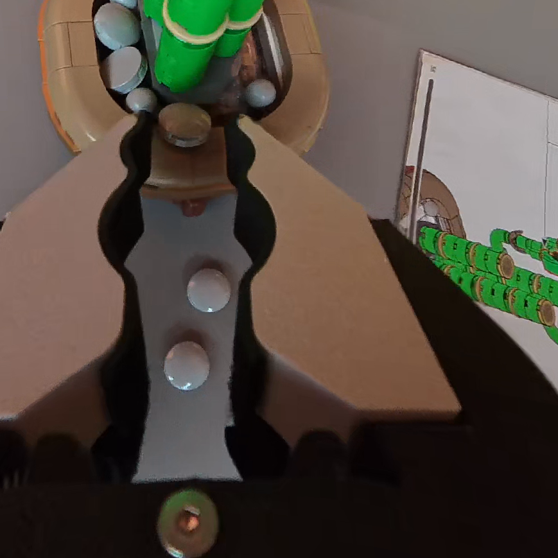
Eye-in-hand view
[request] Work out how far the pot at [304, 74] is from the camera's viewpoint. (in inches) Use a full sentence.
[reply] The depth of the pot at [304, 74] is 6.6 in.
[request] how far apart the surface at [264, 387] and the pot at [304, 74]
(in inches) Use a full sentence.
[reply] As the crow flies, the surface at [264, 387] to the pot at [304, 74] is 4.8 in.
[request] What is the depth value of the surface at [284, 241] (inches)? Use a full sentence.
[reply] The distance from the camera to the surface at [284, 241] is 3.6 in.
